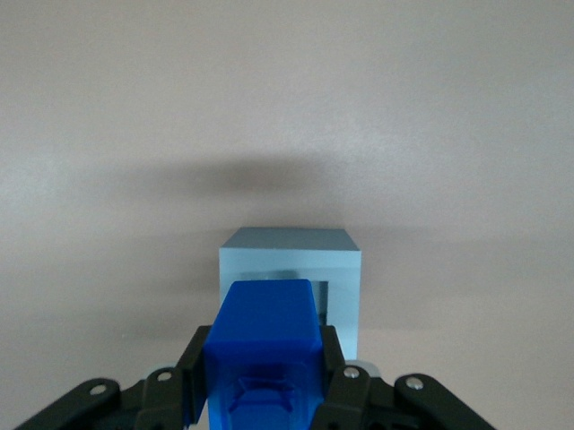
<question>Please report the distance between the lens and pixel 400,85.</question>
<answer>28 cm</answer>
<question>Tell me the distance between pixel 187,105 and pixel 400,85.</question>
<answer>18 cm</answer>
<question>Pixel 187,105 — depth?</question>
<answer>29 cm</answer>
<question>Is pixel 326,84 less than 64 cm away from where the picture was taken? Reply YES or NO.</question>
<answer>YES</answer>
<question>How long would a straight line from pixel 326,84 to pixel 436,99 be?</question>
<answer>9 cm</answer>
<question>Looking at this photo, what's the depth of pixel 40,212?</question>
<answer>30 cm</answer>
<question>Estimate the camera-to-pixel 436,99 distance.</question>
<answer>28 cm</answer>
